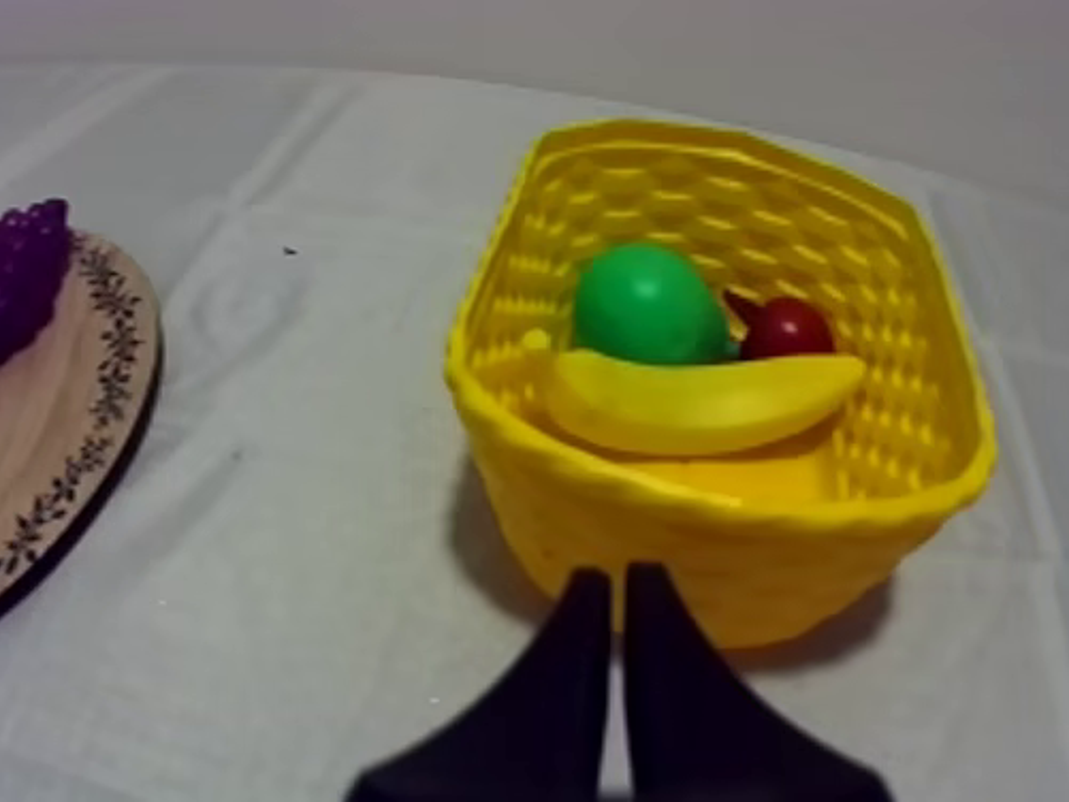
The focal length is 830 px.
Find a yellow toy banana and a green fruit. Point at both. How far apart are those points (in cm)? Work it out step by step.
Yellow toy banana: pixel (698, 410), depth ≈ 35.2 cm
Green fruit: pixel (649, 318), depth ≈ 35.5 cm
Gap in the image plane ≈ 4.4 cm
Depth gap = 35.5 - 35.2 = 0.3 cm
Total distance = √(gap in the image plane² + depth gap²) = √(4.4² + 0.3²) = 4.4 cm
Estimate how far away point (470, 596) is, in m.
0.30
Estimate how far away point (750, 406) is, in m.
0.35
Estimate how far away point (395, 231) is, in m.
0.45
